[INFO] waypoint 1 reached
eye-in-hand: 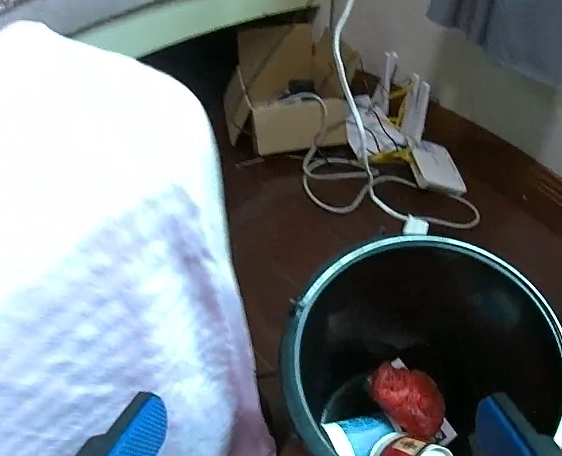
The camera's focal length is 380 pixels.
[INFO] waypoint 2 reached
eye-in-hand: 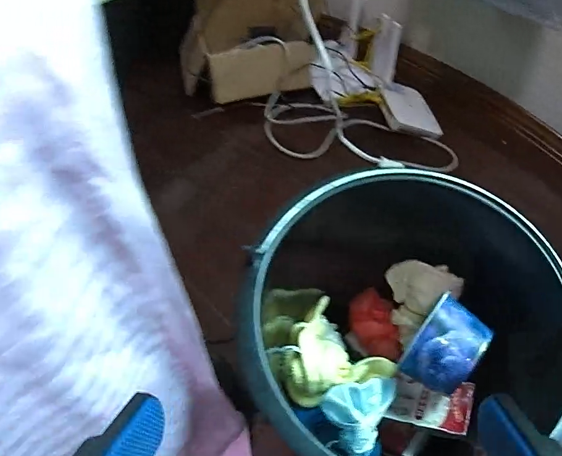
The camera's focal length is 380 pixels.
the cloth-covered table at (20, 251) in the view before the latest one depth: 9 cm
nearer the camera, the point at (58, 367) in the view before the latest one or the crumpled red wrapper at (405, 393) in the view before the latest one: The point at (58, 367) in the view before the latest one
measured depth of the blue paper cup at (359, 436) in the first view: 37 cm
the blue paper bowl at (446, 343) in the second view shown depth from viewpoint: 25 cm
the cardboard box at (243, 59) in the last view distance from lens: 66 cm
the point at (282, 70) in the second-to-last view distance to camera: 92 cm
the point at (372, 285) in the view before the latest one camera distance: 35 cm
